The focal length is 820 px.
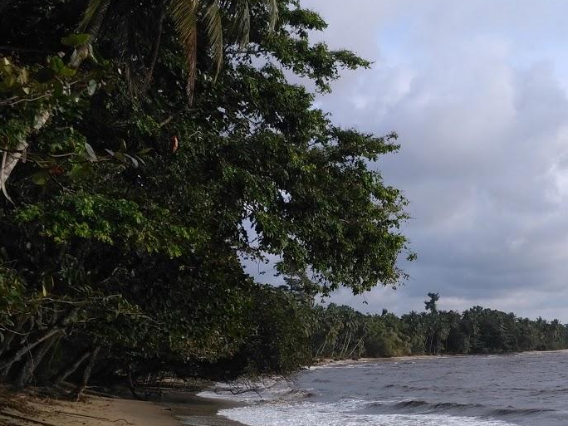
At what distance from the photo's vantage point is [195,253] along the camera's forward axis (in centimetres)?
1405

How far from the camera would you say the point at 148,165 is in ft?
42.8

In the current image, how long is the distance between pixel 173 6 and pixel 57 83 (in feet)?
25.8

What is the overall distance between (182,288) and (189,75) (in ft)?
19.1

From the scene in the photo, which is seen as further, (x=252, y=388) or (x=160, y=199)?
(x=252, y=388)

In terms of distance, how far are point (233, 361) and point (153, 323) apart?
17711mm

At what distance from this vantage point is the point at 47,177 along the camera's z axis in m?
3.96

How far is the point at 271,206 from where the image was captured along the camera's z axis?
13.7 metres

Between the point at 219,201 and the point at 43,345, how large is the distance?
6.80 m

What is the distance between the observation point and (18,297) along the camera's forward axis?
18.2ft

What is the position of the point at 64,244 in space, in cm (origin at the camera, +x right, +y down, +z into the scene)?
(-313, 49, 1235)

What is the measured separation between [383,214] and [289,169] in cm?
196

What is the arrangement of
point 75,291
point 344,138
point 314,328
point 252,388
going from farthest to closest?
point 252,388 > point 314,328 > point 344,138 > point 75,291

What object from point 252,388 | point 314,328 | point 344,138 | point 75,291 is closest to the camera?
point 75,291

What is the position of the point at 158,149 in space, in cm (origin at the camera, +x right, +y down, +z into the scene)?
(-193, -96, 1340)

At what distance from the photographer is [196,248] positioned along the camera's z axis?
13402mm

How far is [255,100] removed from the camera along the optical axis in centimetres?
1434

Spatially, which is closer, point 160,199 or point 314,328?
point 160,199

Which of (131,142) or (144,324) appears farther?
(144,324)

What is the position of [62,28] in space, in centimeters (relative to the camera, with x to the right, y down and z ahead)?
(-330, -275, 1331)

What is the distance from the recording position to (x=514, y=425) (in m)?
20.7

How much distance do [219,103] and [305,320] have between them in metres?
16.2

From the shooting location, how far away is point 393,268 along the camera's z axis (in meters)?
14.3
